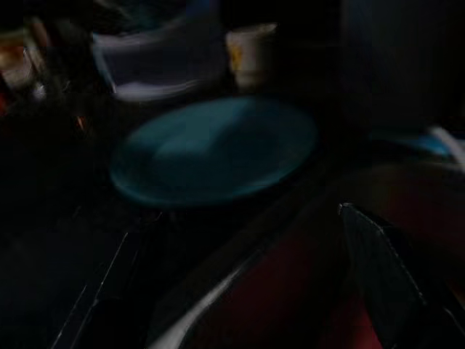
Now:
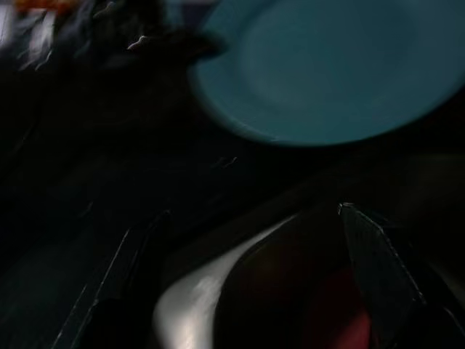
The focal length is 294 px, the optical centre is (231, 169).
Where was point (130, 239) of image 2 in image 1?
on the gripper
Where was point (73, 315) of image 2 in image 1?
on the gripper
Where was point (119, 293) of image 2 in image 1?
on the gripper
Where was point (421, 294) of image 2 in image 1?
on the gripper
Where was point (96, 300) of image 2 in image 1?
on the gripper
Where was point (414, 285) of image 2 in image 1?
on the gripper
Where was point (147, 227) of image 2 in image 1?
on the gripper
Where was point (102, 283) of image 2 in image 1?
on the gripper
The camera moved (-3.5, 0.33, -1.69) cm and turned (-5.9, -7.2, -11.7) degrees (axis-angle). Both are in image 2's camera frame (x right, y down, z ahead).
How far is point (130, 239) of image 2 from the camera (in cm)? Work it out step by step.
Same point in image 1: it moves with the camera, so can't triangulate
Depth by eye ≈ 8.0 cm
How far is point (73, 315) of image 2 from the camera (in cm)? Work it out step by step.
Same point in image 1: it moves with the camera, so can't triangulate
Depth by eye ≈ 6.0 cm
